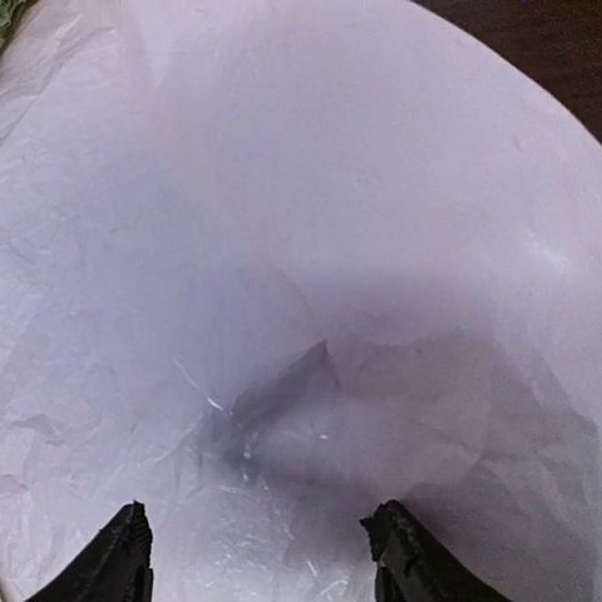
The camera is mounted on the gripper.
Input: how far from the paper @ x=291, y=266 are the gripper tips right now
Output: 7.0 centimeters
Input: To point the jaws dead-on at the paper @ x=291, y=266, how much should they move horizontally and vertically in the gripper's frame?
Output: 0.9 centimeters to the right, 4.7 centimeters up
